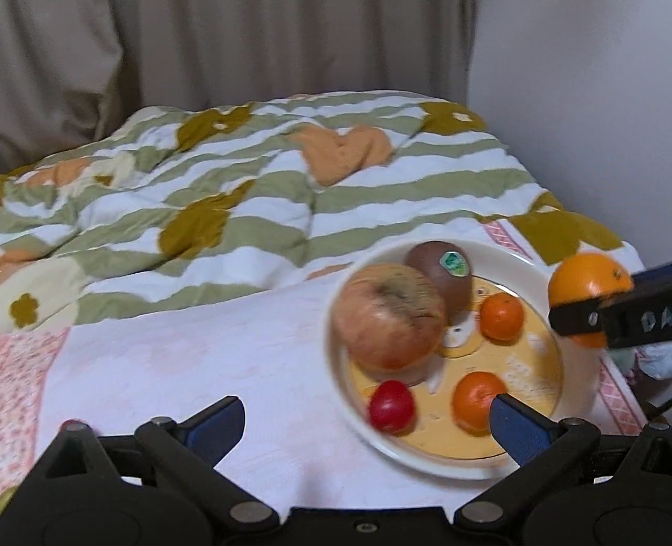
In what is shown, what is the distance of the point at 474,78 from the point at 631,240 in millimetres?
759

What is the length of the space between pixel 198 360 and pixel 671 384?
2.813 feet

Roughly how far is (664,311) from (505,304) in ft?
0.537

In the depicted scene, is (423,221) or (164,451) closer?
(164,451)

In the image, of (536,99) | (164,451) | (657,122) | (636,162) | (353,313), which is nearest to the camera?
(164,451)

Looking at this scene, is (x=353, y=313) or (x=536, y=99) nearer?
(x=353, y=313)

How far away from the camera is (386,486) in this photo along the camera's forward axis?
21.1 centimetres

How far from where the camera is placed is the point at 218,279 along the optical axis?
55.1 centimetres

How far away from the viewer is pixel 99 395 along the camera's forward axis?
263mm

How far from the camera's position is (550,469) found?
0.220 feet

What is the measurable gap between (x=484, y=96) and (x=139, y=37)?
110.6cm

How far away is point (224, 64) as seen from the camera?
3.737 ft

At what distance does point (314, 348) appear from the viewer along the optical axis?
0.286m

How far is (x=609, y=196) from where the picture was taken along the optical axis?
710mm

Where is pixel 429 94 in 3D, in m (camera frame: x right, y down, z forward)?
(0.336, -0.677, 1.337)

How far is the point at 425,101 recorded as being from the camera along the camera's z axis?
105.4cm

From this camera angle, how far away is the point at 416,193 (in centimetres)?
74.2

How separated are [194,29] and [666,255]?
140.8 cm

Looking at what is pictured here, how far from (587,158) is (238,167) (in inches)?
31.28

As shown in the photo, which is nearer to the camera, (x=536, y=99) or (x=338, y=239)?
(x=338, y=239)

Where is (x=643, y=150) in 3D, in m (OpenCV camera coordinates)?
(0.604, -0.267, 0.577)

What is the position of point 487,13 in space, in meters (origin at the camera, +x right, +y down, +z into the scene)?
(0.435, -0.806, 0.936)

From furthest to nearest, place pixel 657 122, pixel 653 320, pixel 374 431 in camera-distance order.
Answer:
1. pixel 657 122
2. pixel 374 431
3. pixel 653 320
